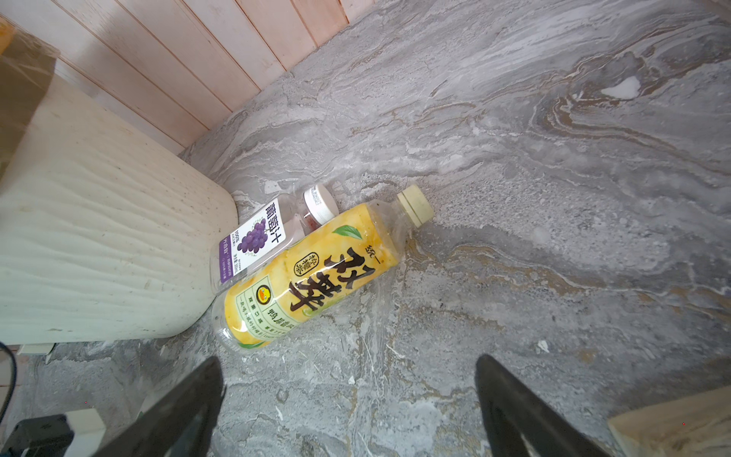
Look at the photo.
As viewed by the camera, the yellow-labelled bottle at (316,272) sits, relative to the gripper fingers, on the left.
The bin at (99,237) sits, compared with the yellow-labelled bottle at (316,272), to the left in the photo.
